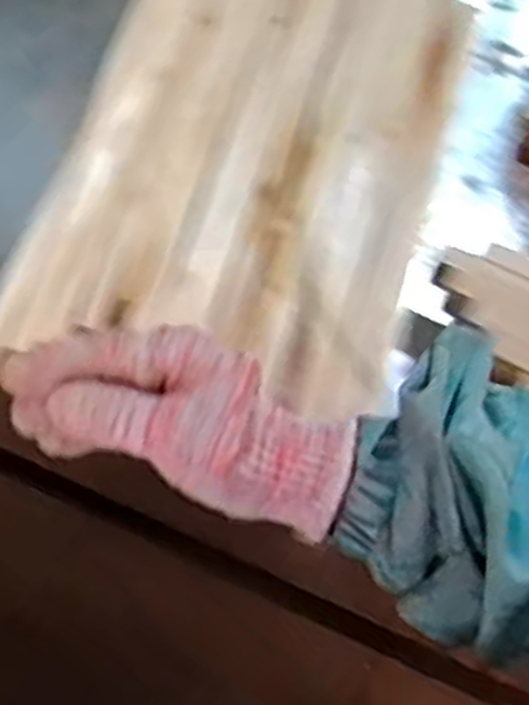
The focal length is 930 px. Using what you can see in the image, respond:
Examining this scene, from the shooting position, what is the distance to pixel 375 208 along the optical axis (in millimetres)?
733

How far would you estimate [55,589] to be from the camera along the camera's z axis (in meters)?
1.208

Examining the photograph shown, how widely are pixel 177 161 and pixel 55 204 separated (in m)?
0.099

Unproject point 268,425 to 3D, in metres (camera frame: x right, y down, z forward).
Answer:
(0.001, 0.031, 0.418)

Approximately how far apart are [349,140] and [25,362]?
1.272 feet

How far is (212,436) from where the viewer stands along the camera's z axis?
0.406 m

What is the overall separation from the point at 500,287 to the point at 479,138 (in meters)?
0.192

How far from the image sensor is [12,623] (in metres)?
1.217

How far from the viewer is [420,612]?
0.430 meters

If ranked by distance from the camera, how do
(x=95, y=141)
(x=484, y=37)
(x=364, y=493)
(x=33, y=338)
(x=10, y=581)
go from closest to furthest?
1. (x=364, y=493)
2. (x=33, y=338)
3. (x=95, y=141)
4. (x=484, y=37)
5. (x=10, y=581)

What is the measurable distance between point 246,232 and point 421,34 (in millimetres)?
260

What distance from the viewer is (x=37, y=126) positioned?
84.5 centimetres

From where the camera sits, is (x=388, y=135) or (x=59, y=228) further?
(x=388, y=135)

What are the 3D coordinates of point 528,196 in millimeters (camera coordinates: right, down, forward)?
(226, -137, 824)

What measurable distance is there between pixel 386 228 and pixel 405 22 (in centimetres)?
19.9

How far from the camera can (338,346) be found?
2.257 ft

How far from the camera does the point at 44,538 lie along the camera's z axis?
1221 millimetres

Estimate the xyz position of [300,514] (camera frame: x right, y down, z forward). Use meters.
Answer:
(0.015, 0.070, 0.427)

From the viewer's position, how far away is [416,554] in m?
0.406

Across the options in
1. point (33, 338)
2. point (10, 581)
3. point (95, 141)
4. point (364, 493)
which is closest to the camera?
point (364, 493)

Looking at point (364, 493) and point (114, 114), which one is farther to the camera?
point (114, 114)

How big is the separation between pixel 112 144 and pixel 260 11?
0.656 feet

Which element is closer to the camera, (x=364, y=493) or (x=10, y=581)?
(x=364, y=493)
